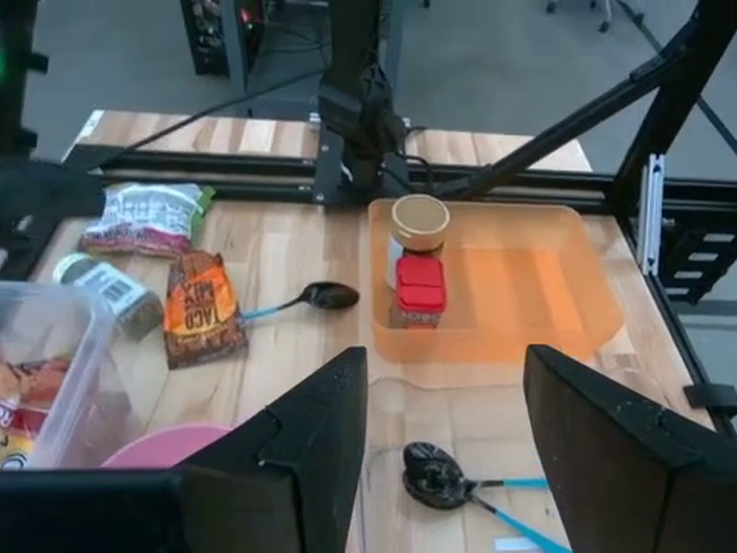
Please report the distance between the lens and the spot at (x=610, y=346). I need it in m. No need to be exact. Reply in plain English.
That's 0.5m.
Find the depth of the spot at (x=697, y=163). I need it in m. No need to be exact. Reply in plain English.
Approximately 2.2m.
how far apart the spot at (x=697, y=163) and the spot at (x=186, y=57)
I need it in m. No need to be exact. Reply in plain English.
About 2.5m.
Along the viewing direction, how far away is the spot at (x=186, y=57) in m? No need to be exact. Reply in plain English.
It's about 2.5m away.
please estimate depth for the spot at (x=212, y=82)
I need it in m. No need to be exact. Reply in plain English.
It's about 2.4m away.
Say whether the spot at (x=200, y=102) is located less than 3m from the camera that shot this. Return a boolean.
True
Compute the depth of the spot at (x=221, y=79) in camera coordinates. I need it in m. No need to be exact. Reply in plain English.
2.4m, roughly.
